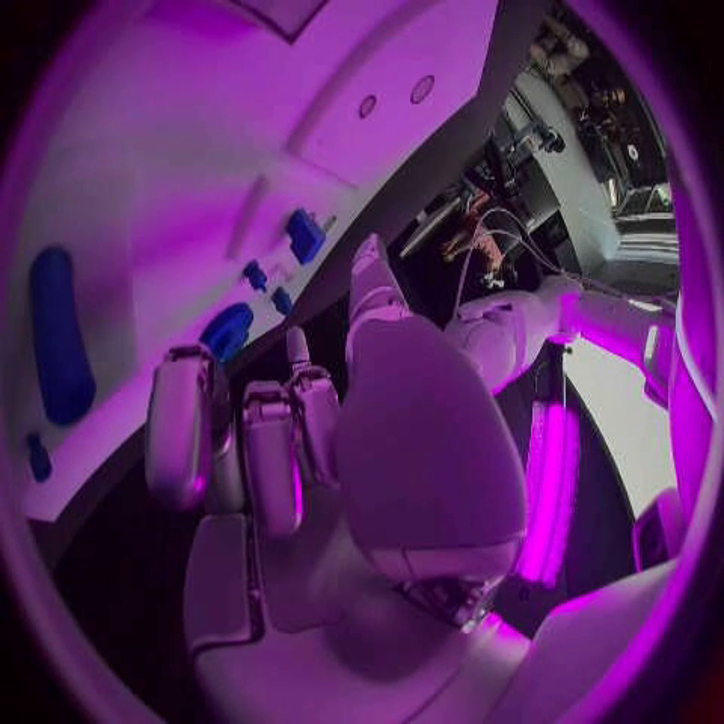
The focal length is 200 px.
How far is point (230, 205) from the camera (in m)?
0.083
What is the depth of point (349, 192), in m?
0.164
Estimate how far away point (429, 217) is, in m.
1.311
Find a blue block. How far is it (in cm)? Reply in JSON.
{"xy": [308, 237], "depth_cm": 12.6}
